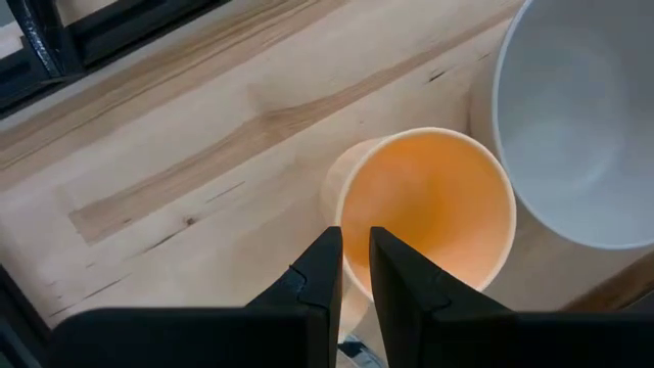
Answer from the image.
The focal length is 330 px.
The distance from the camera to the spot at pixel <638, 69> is 233 millimetres.
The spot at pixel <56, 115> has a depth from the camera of 211 millimetres.
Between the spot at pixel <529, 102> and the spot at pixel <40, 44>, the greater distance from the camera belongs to the spot at pixel <529, 102>.
